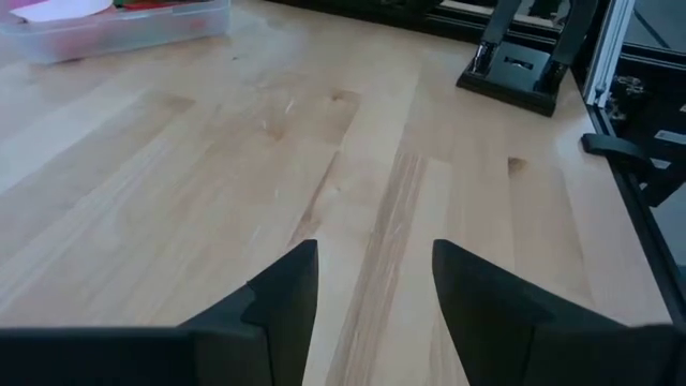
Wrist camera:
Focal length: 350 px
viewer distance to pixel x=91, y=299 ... 17.9 centimeters
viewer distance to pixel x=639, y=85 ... 45.9 centimeters
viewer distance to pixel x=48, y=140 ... 26.0 centimeters
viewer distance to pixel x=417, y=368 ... 17.0 centimeters
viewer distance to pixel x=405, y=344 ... 17.8 centimeters
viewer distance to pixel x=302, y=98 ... 33.6 centimeters
